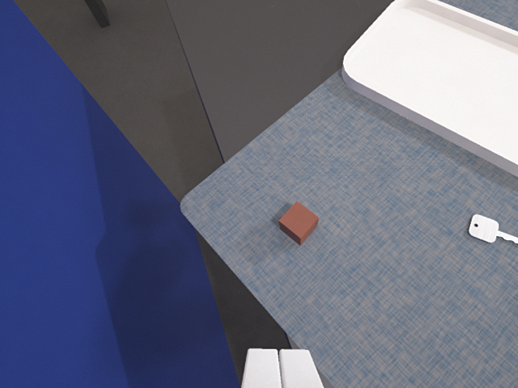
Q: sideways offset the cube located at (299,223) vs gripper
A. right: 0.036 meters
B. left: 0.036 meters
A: A. right: 0.036 meters
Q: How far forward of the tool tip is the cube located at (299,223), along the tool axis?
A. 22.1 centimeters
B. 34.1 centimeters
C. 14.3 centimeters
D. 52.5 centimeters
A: A. 22.1 centimeters
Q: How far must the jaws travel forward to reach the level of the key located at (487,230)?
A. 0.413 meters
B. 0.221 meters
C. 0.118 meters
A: B. 0.221 meters
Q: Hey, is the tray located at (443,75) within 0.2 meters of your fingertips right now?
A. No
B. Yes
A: A. No
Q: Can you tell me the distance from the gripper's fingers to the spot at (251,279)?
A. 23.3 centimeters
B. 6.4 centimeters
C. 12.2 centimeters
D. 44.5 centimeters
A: A. 23.3 centimeters
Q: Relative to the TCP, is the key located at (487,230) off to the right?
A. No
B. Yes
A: B. Yes
